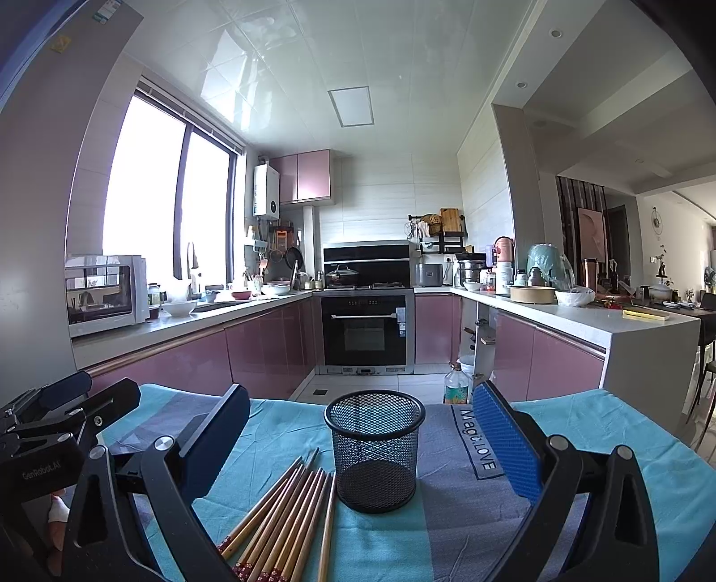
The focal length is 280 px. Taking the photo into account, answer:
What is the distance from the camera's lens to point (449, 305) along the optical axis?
2205mm

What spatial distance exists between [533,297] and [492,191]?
1.20 meters

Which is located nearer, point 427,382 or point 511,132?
point 511,132

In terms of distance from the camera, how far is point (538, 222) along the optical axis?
4.713 ft

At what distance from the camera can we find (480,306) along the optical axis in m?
1.53

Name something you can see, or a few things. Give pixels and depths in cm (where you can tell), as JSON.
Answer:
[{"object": "bottle", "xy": [457, 385], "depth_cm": 160.4}, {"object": "empty black mesh cup", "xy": [375, 452]}, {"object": "oven", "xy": [365, 331], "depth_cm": 234.3}]

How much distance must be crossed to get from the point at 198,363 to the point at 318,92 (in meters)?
1.84

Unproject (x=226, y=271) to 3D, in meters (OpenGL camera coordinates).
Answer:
(-1.161, 0.326, -2.173)

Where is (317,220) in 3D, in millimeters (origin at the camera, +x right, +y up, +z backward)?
(-448, 945, -2774)

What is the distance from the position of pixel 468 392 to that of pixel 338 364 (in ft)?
3.91

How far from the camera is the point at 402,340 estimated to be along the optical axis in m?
2.31

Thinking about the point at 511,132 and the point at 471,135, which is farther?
the point at 471,135

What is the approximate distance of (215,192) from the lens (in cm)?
190.0

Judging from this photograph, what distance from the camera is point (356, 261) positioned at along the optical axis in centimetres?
264.7

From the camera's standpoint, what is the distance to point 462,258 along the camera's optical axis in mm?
1962

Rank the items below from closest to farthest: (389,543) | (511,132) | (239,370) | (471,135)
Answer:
1. (389,543)
2. (239,370)
3. (511,132)
4. (471,135)

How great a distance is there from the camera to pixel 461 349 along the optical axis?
6.424 feet

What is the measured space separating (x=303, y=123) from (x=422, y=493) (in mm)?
2455
